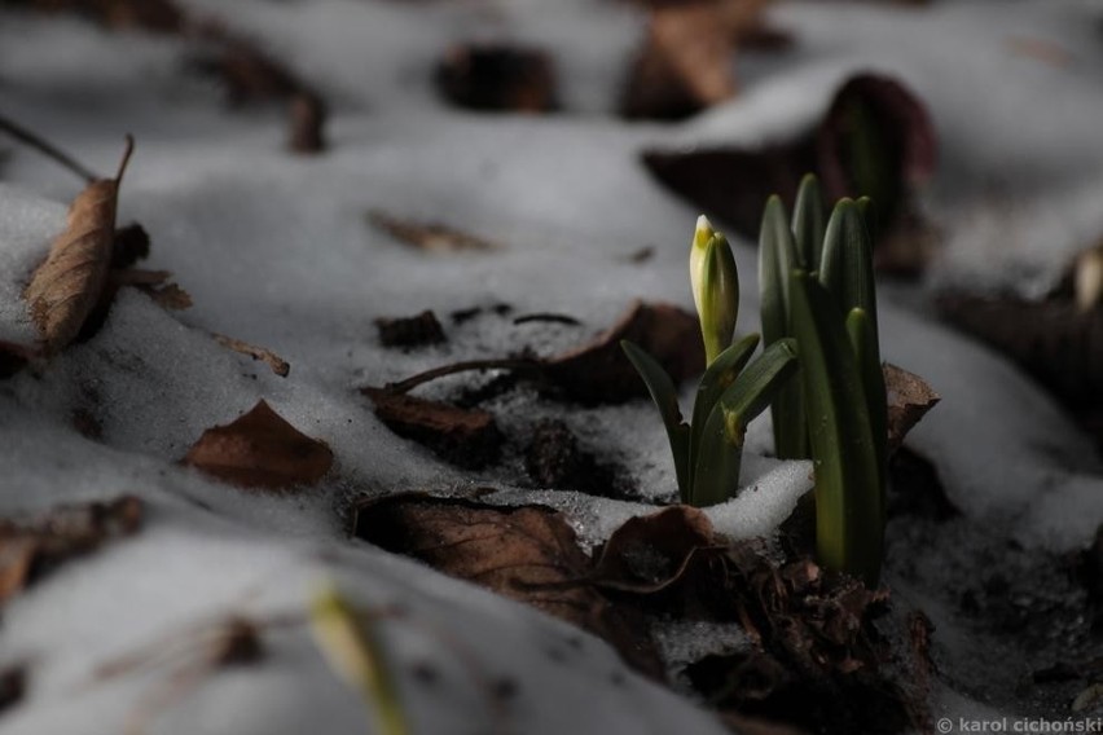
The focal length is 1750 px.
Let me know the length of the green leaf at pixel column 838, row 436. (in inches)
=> 2.7 inches
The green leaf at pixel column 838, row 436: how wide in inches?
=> 0.5 inches
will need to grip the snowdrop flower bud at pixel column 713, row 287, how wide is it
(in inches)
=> 0.4 inches
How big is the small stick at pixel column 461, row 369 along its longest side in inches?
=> 1.4 inches
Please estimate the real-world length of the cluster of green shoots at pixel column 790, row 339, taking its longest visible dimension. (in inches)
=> 3.0 inches
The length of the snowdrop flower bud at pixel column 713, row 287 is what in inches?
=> 1.2 inches
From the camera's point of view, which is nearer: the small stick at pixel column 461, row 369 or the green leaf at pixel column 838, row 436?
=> the green leaf
